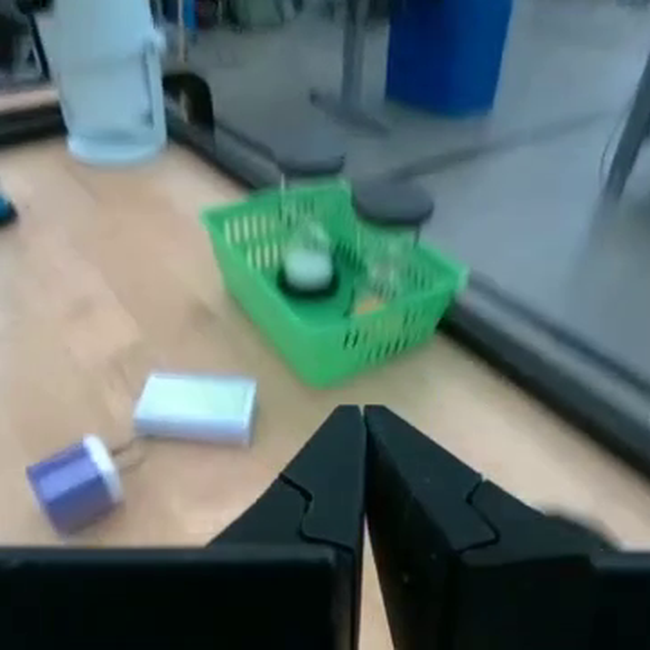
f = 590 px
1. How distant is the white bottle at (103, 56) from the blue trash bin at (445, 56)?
257.6cm
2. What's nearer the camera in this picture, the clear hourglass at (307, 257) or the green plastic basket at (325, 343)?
The green plastic basket
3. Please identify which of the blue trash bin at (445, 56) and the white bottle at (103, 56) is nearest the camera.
The white bottle
